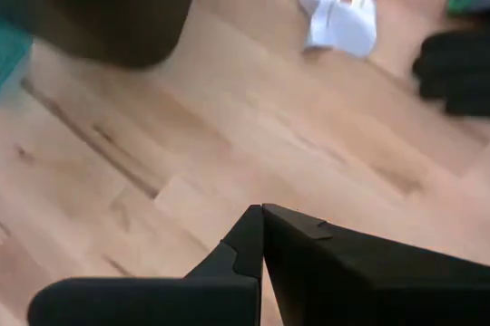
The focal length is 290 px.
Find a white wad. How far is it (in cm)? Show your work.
Location: (339, 22)
Opposite edges: (308, 28), (376, 28)
Size in pixels = 376 - 308 = 68 px
Physical size ~ 5.4 cm
Depth = focal length * physical size / size in pixels = 290 * 5.4 / 68 = 23.0 cm
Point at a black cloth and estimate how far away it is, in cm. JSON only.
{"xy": [473, 73], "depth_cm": 22.3}
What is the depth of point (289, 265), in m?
0.078
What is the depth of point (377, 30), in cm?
25.9
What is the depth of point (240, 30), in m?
0.278
